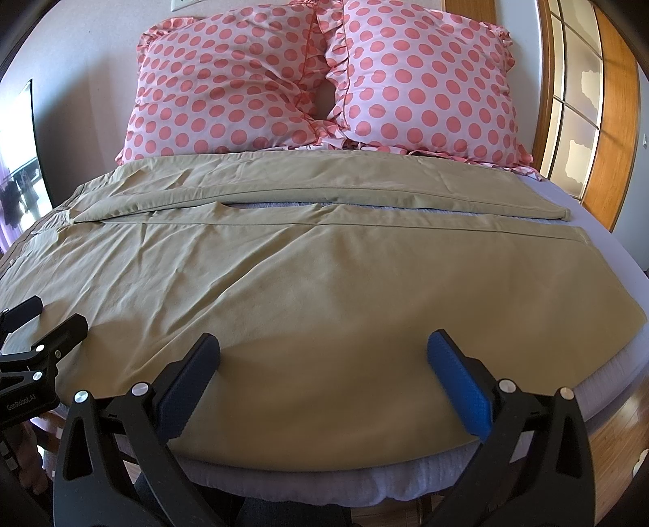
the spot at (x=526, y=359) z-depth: 10 centimeters
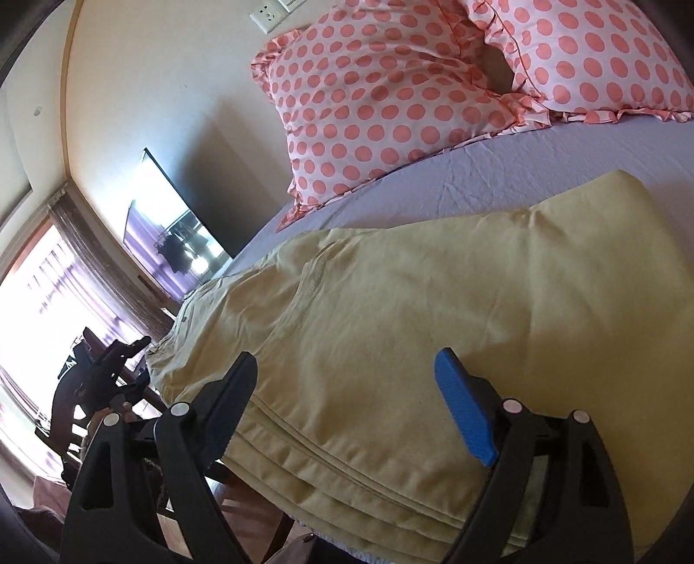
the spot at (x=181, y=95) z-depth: 61 centimeters
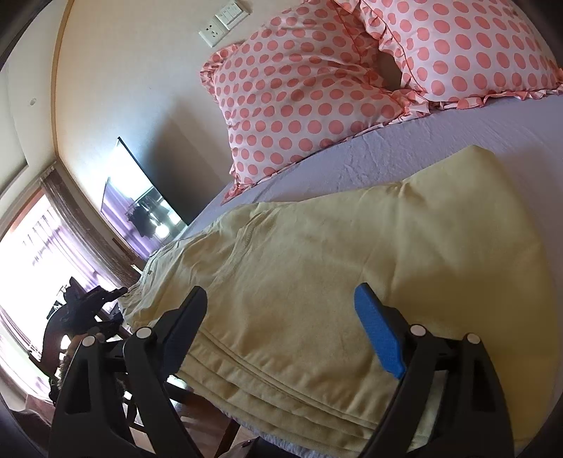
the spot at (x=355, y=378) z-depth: 9 centimeters
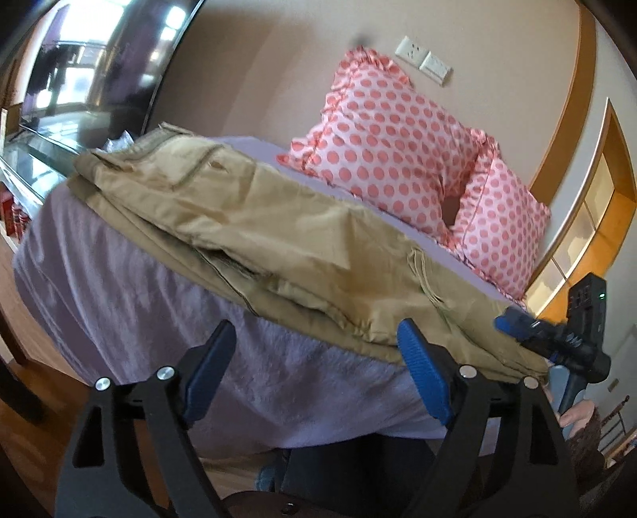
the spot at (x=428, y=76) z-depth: 52 centimeters
